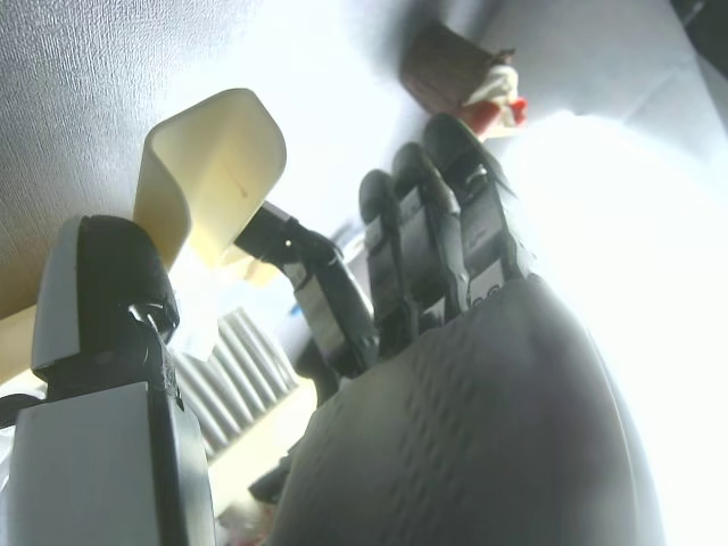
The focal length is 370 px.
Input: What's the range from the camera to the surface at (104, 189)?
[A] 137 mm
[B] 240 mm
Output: A
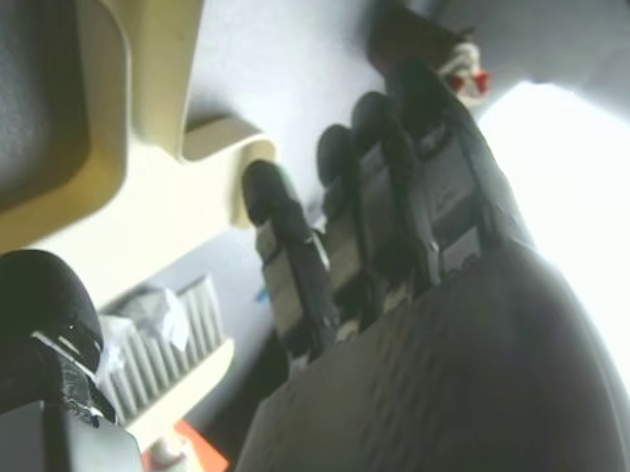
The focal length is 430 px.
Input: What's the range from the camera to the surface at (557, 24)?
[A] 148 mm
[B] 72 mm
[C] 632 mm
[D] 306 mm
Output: D
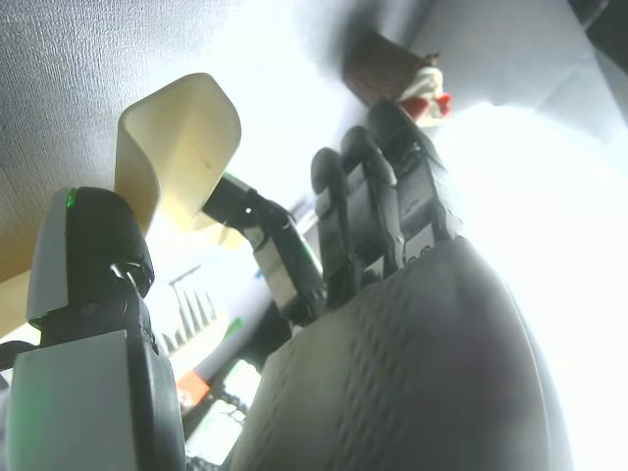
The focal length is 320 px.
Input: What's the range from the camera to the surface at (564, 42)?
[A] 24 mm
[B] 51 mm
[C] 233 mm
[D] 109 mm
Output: C
